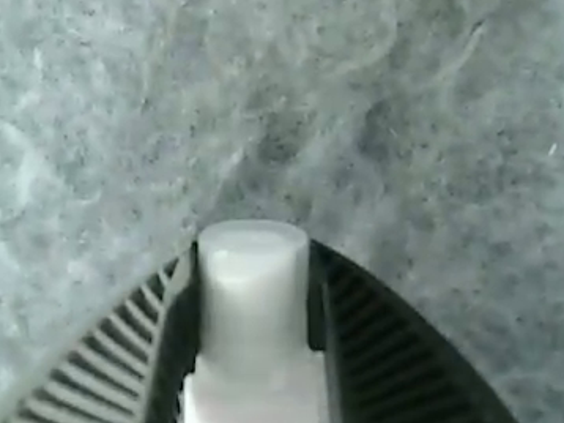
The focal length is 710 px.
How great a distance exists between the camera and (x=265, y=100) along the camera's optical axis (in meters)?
0.14

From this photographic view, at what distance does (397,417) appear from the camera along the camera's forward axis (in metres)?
0.09

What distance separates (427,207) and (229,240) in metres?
0.04

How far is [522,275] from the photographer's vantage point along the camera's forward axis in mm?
143

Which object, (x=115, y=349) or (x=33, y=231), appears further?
(x=33, y=231)

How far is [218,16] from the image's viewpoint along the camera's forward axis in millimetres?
142

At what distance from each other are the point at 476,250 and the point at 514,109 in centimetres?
2.9

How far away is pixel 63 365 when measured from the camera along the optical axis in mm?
100

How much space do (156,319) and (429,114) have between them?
2.69 inches

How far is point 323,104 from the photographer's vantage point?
14.2 centimetres

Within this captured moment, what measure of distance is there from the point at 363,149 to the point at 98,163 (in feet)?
0.18

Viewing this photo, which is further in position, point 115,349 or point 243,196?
point 243,196

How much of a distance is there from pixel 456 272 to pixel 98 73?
0.273 ft

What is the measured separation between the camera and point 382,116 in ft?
0.47

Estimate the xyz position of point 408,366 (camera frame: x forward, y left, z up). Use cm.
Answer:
(9.9, -1.8, -2.1)

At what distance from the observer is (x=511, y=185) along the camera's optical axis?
0.14 metres

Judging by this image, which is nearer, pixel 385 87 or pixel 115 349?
pixel 115 349

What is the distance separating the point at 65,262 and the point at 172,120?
37 mm

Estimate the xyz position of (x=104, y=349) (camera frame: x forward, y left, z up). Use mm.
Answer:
(103, 25, -20)

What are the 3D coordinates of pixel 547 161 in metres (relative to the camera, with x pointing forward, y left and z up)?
(0.141, -0.053, 0.010)

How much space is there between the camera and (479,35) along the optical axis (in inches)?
5.47
